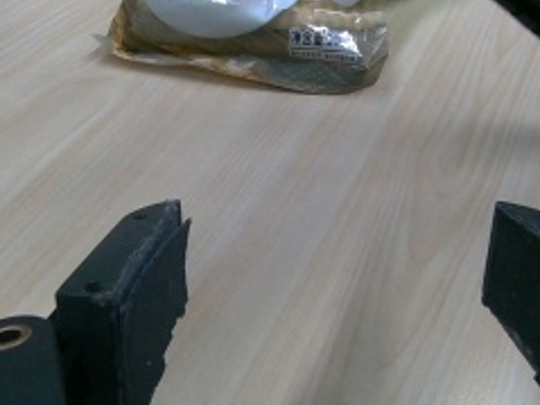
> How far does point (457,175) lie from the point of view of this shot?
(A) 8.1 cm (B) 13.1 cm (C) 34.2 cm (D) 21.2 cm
(D)
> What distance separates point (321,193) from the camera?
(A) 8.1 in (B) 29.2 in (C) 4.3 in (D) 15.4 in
(A)
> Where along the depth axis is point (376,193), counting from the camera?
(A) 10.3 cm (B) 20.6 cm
(B)
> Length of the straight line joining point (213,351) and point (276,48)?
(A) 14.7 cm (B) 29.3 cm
(A)
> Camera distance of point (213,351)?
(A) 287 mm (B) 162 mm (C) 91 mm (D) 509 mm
(B)
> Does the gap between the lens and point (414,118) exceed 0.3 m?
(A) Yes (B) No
(B)
